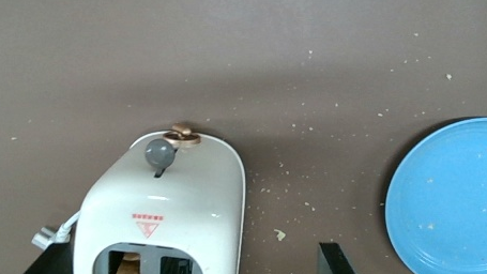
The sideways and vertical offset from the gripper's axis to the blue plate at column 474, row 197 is 11 inches to the right and 3 inches down.
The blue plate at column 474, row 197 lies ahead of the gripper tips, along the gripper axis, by 11 inches.
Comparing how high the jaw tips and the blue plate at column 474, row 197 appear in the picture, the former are lower.
